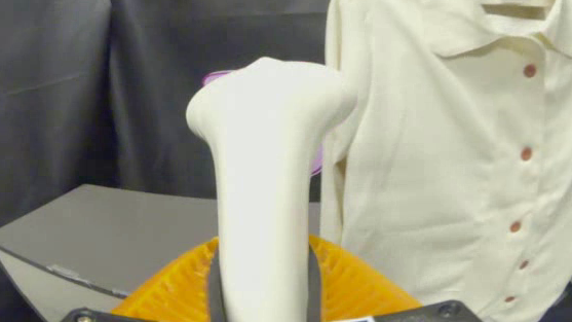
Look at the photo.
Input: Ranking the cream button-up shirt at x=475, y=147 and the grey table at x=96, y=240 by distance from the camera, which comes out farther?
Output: the grey table
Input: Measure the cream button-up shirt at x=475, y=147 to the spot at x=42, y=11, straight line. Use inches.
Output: approx. 32.9in
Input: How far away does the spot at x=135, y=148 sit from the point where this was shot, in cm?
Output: approx. 75.8cm
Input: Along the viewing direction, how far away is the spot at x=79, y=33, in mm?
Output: approx. 608mm
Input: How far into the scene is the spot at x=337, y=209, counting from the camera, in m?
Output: approx. 0.362m
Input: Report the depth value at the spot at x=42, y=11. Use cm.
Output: approx. 52.6cm
